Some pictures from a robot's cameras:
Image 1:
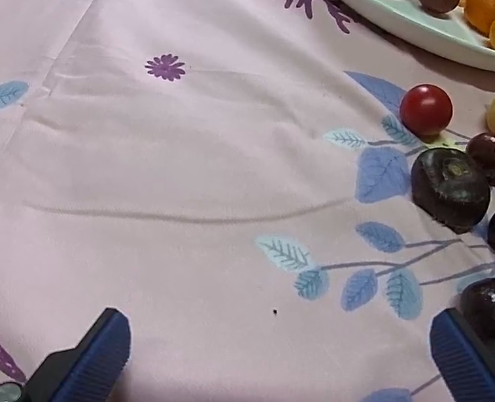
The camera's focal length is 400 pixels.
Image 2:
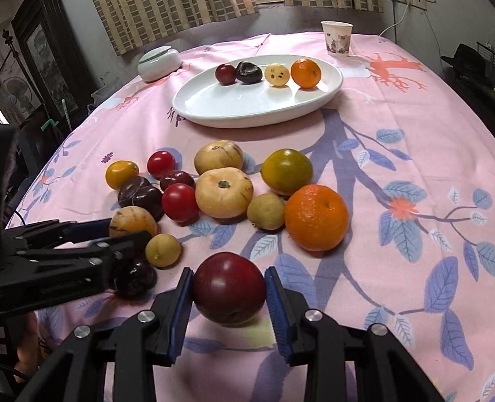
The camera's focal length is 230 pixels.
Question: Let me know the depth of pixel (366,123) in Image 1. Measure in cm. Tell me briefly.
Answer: The camera is 21.7 cm from pixel (366,123) in Image 1.

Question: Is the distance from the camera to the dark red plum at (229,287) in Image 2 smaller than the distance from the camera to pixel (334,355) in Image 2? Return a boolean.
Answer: false

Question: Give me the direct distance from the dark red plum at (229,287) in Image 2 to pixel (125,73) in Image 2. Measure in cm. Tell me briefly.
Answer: I get 172.8 cm.

